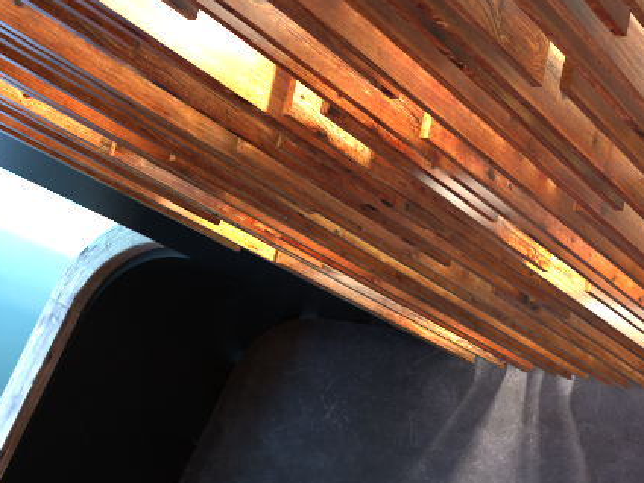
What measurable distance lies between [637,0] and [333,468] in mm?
5960

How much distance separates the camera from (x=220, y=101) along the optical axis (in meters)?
3.87

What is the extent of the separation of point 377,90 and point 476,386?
4.54 metres

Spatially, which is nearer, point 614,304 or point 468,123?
point 468,123

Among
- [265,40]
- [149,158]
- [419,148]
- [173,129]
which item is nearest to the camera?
[265,40]

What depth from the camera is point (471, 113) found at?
3.53 m

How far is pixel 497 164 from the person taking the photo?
12.1 ft

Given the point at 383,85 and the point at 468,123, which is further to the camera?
the point at 468,123

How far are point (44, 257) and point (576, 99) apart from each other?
6273mm

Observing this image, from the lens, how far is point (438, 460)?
7.83m

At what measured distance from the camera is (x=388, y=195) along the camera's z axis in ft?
14.2

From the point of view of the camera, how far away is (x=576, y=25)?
2.66m

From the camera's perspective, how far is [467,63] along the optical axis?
302 centimetres

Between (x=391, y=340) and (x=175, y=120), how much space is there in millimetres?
4362

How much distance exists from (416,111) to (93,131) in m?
1.33

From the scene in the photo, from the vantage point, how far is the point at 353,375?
8.25m

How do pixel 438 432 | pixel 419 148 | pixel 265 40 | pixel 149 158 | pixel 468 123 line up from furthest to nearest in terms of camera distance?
pixel 438 432 → pixel 149 158 → pixel 419 148 → pixel 468 123 → pixel 265 40

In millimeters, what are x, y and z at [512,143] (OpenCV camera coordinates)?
(482, -252, 3463)

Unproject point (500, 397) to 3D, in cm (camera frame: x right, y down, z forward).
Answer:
(100, 87, 775)

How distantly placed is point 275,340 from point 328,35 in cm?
569

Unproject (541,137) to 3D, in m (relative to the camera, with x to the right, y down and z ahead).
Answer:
(0.55, -0.26, 3.41)

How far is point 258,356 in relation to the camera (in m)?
8.63

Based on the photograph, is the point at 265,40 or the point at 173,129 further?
the point at 173,129
